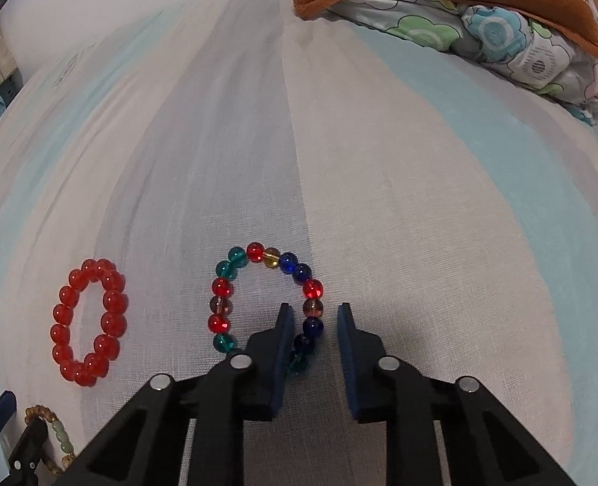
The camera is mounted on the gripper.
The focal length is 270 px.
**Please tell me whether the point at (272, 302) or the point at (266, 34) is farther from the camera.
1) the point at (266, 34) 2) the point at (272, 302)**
1)

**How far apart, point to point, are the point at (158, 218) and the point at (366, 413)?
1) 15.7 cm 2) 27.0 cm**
1)

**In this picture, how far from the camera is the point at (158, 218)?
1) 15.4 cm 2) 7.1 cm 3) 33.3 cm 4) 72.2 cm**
1)

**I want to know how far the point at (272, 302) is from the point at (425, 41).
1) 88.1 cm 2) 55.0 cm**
2)

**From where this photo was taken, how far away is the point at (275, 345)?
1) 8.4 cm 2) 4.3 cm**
1)

